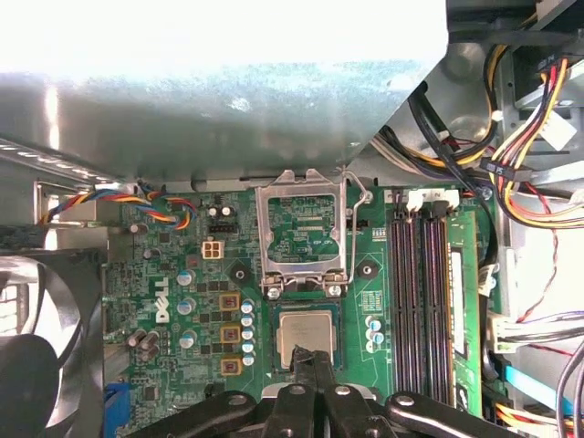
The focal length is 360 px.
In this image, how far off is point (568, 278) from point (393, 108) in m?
0.20

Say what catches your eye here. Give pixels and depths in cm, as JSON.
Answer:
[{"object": "cpu", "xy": [305, 329], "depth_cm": 20.7}]

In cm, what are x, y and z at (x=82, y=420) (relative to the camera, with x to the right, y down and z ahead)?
(-8.9, 8.4, 15.1)

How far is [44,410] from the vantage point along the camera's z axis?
122 millimetres

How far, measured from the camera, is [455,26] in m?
0.23

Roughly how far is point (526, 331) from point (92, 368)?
0.21 meters

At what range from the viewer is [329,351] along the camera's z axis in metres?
0.21

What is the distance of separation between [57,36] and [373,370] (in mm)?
212

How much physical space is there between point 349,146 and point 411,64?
0.07 meters

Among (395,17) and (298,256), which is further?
(298,256)

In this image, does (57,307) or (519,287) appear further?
(519,287)

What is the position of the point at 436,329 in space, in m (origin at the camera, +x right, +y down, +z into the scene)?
(0.084, 0.062, 0.210)

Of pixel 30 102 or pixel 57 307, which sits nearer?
pixel 30 102

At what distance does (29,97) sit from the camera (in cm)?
9.0

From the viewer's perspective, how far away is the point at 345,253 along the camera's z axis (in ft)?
0.66

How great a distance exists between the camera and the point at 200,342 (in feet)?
0.70

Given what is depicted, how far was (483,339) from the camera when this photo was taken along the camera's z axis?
0.18 metres

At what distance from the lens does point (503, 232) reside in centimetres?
22.8
